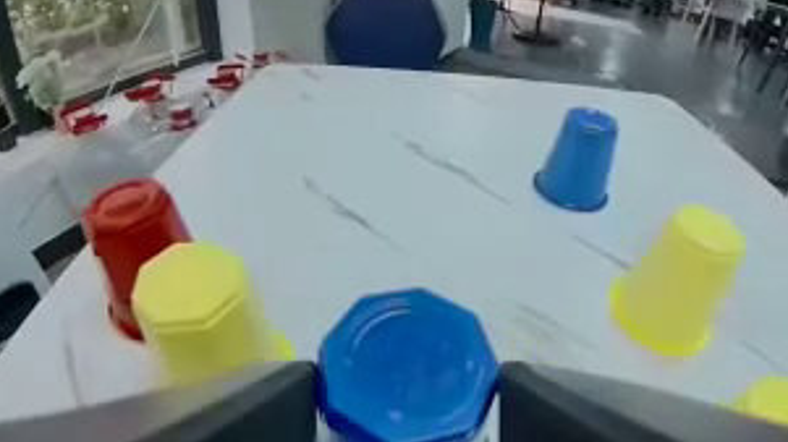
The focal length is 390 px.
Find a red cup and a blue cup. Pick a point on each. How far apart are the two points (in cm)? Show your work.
Red cup: pixel (132, 221), depth ≈ 17.6 cm
Blue cup: pixel (574, 179), depth ≈ 32.7 cm
Offset across the image ≈ 28.6 cm
Depth offset = 32.7 - 17.6 = 15.1 cm
Straight-line distance = sqrt(offset across the image^2 + depth offset^2) = sqrt(28.6^2 + 15.1^2) = 32.3 cm
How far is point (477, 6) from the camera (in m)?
2.852
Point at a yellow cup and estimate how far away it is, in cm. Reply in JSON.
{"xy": [666, 299], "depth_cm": 20.6}
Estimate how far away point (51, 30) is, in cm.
116.3
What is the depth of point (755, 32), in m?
3.615
